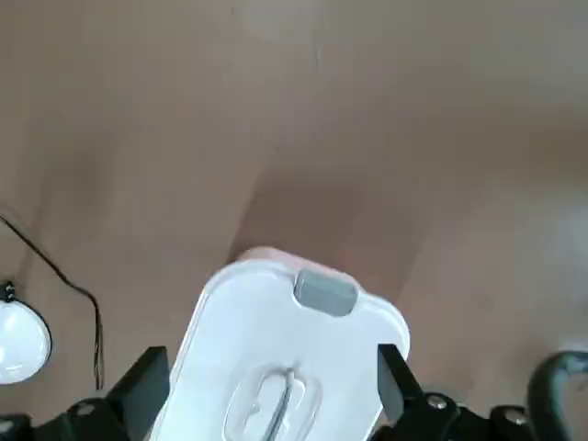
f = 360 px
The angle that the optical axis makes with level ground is 75 degrees.
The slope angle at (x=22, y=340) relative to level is 3 degrees.
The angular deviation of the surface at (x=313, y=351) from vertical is 89 degrees.
